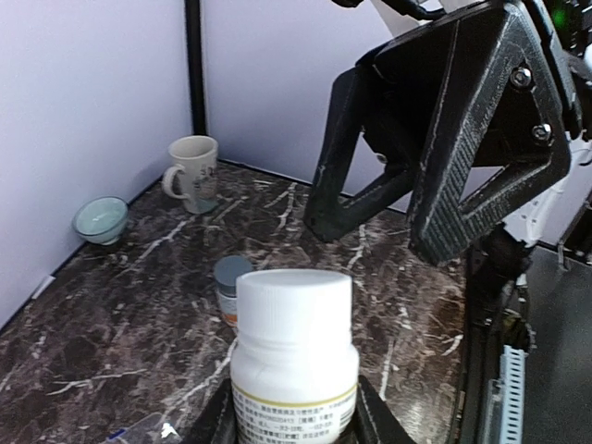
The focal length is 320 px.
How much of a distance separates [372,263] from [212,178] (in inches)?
13.48

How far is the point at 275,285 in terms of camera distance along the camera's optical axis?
6.7 cm

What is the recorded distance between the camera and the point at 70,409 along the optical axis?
12.50 inches

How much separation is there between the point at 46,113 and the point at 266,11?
0.489m

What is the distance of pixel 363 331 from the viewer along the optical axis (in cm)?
45.7

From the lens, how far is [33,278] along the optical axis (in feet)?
1.520

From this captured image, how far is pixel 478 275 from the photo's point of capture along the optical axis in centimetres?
50.7

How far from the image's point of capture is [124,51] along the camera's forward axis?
1.698ft

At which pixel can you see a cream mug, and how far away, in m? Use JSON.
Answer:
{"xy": [192, 173], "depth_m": 0.563}

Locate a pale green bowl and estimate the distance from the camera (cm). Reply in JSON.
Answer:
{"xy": [100, 218], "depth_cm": 55.8}

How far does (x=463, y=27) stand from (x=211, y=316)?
47.1 centimetres

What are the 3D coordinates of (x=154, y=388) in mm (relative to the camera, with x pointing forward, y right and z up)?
(366, -183, -226)

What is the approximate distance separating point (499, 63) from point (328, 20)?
23.97 inches

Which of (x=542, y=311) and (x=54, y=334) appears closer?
(x=54, y=334)

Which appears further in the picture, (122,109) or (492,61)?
(122,109)

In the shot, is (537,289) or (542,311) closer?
(542,311)

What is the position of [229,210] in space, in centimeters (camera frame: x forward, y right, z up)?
(65.2, -12.2, 2.7)

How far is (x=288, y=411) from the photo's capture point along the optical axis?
0.063m

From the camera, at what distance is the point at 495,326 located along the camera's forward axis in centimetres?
45.0
